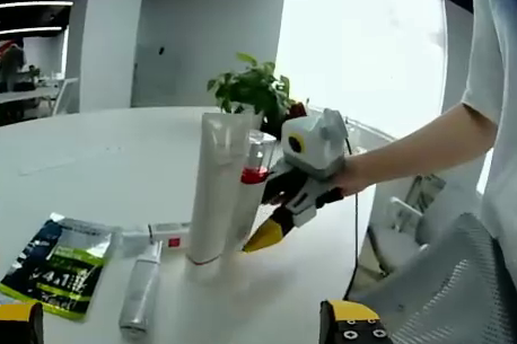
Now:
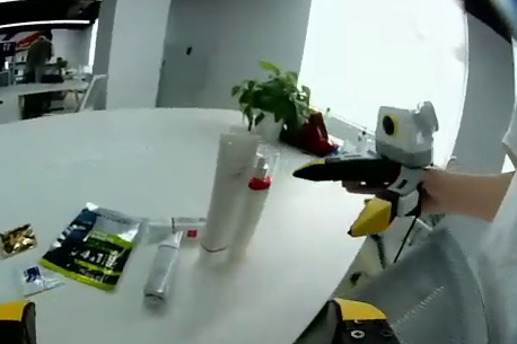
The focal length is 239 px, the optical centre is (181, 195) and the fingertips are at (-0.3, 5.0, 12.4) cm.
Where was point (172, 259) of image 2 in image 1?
[150, 277]
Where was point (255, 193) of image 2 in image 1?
[248, 188]
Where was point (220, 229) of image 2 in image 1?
[209, 235]
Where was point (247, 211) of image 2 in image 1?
[240, 211]
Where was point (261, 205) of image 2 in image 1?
[256, 203]
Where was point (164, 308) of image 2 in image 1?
[146, 340]
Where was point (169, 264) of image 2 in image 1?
[147, 284]
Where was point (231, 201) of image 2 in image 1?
[221, 200]
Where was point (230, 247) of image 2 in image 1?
[222, 257]
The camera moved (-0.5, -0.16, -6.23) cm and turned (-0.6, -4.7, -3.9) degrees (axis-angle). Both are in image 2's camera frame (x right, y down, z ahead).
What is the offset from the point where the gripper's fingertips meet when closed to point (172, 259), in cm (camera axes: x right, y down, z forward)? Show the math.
Match in image 1: (150, 277)
Lens distortion: too large to triangulate
Depth ≈ 29.8 cm
Right of the camera ≈ -1.3 cm
Down from the camera ≈ 8.1 cm
From the fingertips = (right, down, depth) - fingertips = (-1.3, 8.1, 29.8) - (-0.3, 5.0, 12.4) = (-1.0, 3.1, 17.4) cm
If I closed now, would that point be between the fingertips? no
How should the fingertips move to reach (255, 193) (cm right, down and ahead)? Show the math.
Match in image 1: (248, 188)
Lens distortion: small
Corrected for the turn = (248, 188) rotated by (0.6, 4.7, 3.9) degrees = (270, 191)
Disparity in x = 270 - 255 = 15 px
Pixels from centre = 270 - 181 = 89 px
Depth = (focal length · move right - pixels from centre · move ahead) / disparity = (239 · (-0.5) - 89 · (-6.23)) / 15 = (-119.5 - (-554.47)) / 15 = 434.97 / 15 = 29.0 cm
Right of the camera ≈ 9.2 cm
Down from the camera ≈ -0.3 cm
From the fingertips = (right, down, depth) - fingertips = (9.2, -0.3, 29.0) - (-0.3, 5.0, 12.4) = (9.5, -5.3, 16.6) cm
If I closed now, would that point be between the fingertips? no
